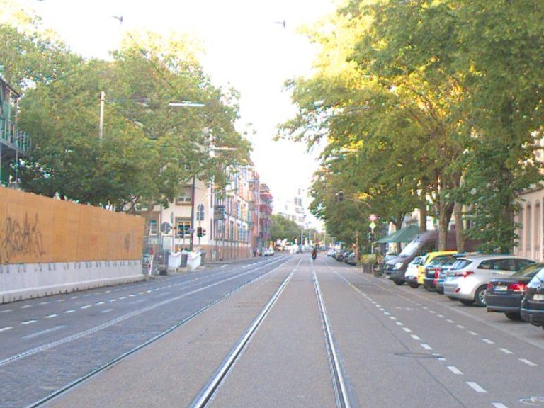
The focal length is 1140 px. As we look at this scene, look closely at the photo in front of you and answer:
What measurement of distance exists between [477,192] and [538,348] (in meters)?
16.5

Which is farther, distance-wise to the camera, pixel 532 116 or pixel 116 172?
pixel 116 172

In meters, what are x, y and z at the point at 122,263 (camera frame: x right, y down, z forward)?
(-6.68, 2.53, 51.63)

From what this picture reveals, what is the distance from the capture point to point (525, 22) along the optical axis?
22339 millimetres

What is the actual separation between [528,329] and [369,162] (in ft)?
114

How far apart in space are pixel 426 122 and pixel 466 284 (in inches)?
606

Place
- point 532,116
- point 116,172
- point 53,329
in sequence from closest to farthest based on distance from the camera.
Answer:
point 53,329
point 532,116
point 116,172

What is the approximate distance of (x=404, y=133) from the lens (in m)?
46.9

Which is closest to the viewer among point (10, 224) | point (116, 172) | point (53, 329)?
point (53, 329)

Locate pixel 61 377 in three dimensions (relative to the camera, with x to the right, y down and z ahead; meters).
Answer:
(-2.59, 2.03, 14.20)

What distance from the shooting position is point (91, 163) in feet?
213

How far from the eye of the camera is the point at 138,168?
6395cm

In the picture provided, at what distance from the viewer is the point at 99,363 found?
15911 millimetres

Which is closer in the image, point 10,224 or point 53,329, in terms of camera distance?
point 53,329

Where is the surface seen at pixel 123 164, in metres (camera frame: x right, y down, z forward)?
(-8.06, -2.01, 62.95)

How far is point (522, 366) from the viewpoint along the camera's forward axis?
667 inches

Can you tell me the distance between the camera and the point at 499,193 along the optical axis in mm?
37219

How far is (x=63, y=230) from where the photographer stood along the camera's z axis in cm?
3902

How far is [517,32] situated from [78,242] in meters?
23.3

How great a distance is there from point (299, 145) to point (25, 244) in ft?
55.3

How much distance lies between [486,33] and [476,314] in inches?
419

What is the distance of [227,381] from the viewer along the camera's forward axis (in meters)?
13.5
